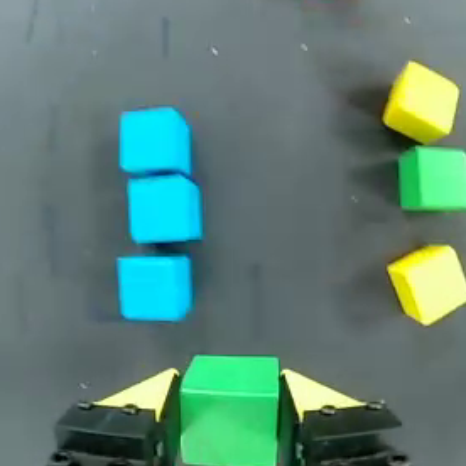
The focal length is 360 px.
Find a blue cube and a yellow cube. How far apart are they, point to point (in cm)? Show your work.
Blue cube: pixel (154, 282), depth ≈ 17.2 cm
Yellow cube: pixel (428, 276), depth ≈ 15.4 cm
Difference across the image ≈ 13.4 cm
Depth difference = 17.2 − 15.4 = 1.8 cm
Straight-line distance = √(difference across the image² + depth difference²) = √(13.4² + 1.8²) = 13.5 cm
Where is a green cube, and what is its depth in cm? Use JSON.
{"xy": [436, 178], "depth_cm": 15.3}
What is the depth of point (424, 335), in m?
0.18
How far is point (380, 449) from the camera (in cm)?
6.4
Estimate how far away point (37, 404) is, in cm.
21.8
